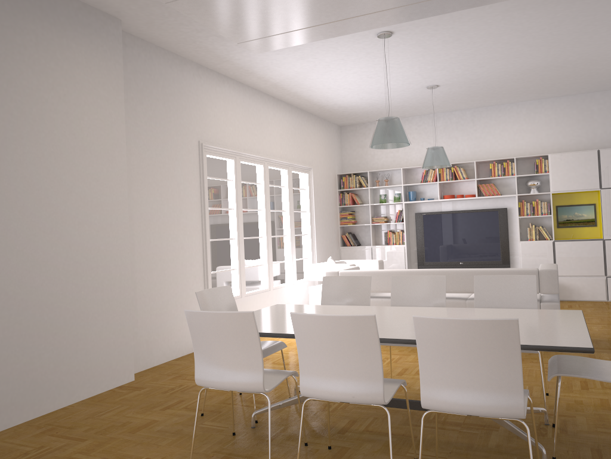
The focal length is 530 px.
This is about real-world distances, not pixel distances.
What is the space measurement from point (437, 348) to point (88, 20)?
4215 mm

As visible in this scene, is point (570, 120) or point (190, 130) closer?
point (190, 130)

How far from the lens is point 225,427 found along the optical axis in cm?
374

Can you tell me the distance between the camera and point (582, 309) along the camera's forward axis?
25.9 feet

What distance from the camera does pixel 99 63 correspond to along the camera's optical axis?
4897 millimetres

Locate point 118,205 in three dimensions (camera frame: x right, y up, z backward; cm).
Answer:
(-177, 12, -501)

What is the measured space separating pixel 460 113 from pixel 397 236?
8.52 ft

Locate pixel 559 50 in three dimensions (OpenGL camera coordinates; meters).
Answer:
(3.22, 2.13, -6.71)

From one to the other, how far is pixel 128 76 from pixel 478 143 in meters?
6.66

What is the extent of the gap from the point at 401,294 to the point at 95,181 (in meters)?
2.91

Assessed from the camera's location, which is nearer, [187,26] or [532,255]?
[187,26]

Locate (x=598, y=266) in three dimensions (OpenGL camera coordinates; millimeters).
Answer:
(4791, -790, -8643)

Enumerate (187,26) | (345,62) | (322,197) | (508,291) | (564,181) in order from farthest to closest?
(322,197) → (564,181) → (345,62) → (187,26) → (508,291)

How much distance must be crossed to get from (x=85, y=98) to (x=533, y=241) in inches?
294

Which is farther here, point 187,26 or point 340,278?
point 187,26

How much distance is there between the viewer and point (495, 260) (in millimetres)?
9531

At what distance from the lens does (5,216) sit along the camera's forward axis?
3.97 m

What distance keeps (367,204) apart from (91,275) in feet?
22.3

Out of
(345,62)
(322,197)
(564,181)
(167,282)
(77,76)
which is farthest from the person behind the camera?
(322,197)

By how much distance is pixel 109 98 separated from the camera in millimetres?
4982

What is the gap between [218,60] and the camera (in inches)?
256

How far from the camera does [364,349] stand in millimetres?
2687

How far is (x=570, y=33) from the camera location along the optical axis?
611cm
